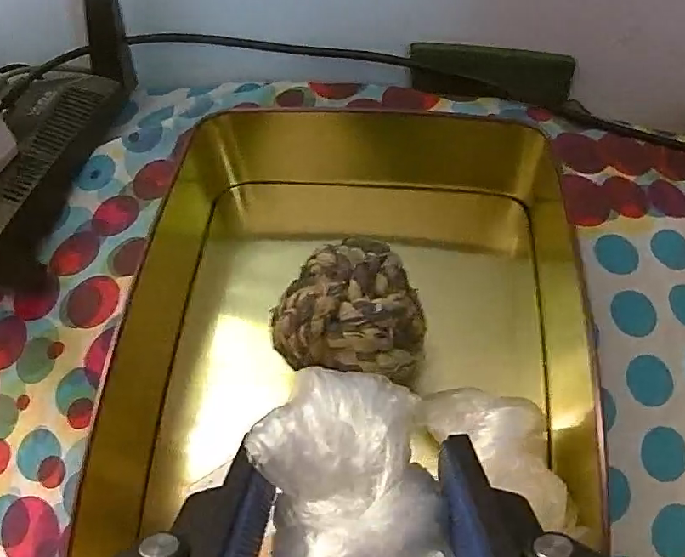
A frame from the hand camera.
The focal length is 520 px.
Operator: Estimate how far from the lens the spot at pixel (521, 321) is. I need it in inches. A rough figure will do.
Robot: 8 inches
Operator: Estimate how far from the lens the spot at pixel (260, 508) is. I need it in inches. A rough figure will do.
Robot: 4 inches
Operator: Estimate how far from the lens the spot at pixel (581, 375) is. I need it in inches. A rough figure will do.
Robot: 6 inches
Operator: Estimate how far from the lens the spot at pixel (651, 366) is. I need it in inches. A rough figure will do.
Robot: 8 inches
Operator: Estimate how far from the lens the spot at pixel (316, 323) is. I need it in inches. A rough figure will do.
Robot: 6 inches
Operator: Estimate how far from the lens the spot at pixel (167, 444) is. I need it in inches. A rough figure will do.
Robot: 7 inches
